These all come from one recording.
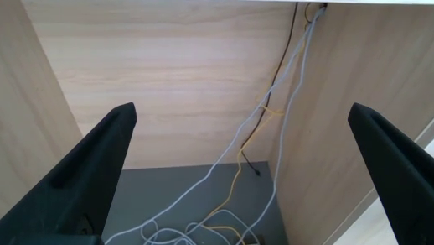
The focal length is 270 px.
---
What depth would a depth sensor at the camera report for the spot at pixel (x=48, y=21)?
68.5 cm
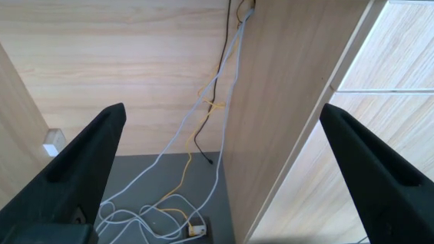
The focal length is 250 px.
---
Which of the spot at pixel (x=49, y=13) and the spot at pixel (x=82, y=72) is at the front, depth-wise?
the spot at pixel (x=49, y=13)
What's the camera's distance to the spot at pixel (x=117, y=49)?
77.6 cm
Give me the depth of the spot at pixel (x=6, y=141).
72.3 cm
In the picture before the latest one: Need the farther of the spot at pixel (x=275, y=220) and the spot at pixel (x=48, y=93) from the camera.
the spot at pixel (x=275, y=220)
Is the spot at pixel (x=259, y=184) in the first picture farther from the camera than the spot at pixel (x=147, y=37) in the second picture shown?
yes
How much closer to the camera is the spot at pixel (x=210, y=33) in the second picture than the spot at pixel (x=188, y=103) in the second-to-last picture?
16.0 cm
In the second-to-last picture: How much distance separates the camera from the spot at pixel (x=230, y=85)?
89.2 cm
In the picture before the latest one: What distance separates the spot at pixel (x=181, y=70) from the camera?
83.3 cm
